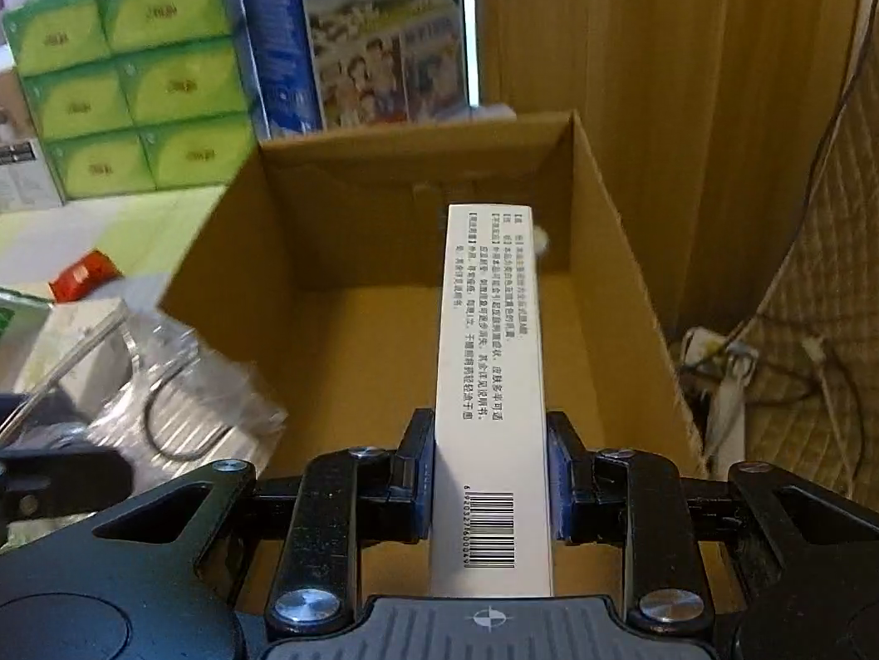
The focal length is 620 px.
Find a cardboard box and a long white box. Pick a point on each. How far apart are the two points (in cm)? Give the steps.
Cardboard box: pixel (312, 273), depth ≈ 45.2 cm
Long white box: pixel (492, 487), depth ≈ 11.9 cm
Gap in the image plane ≈ 13.9 cm
Depth gap = 45.2 − 11.9 = 33.3 cm
Total distance = √(gap in the image plane² + depth gap²) = √(13.9² + 33.3²) = 36.1 cm
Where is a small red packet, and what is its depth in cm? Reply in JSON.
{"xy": [95, 269], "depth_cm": 47.7}
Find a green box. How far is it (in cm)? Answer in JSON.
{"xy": [206, 150], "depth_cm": 58.1}
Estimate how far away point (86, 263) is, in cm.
48.0
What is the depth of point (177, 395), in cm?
14.6
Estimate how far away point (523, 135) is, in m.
0.39
